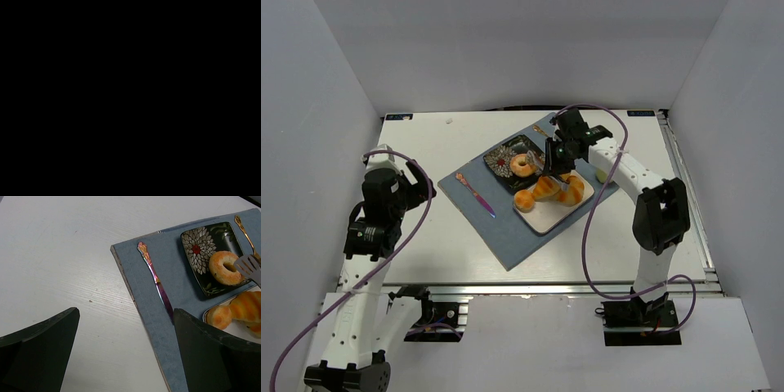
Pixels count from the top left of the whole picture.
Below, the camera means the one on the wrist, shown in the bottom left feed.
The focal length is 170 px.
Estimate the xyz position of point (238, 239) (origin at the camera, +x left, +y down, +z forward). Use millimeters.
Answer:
(-343, -174, 542)

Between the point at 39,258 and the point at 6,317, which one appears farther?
the point at 39,258

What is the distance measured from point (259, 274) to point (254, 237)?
24.9cm

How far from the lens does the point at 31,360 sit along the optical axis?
0.272ft

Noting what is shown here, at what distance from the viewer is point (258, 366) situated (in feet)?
0.17

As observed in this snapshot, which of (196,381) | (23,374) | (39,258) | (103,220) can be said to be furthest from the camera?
(103,220)

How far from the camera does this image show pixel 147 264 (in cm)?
44.2

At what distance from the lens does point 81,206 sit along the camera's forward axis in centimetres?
42.4

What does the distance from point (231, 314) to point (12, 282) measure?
51.7cm

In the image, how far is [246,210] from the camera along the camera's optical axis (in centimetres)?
57.4

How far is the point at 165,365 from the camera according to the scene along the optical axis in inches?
15.95

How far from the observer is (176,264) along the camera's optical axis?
46.4 cm

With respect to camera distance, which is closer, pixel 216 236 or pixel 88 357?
pixel 88 357

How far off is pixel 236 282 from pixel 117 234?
330mm

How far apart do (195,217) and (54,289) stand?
1.450 feet

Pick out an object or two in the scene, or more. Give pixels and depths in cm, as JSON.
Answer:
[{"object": "bench", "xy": [60, 251], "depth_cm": 39.3}, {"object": "cloth", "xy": [179, 286], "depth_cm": 45.5}, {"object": "knife", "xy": [158, 284], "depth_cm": 44.0}, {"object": "bread", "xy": [225, 267], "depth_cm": 45.2}, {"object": "fork", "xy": [247, 235], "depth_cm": 55.5}, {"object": "plate", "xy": [198, 251], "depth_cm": 48.2}]

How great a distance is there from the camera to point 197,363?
0.10 m

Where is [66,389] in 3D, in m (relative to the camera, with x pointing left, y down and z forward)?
(0.129, 0.192, 0.350)
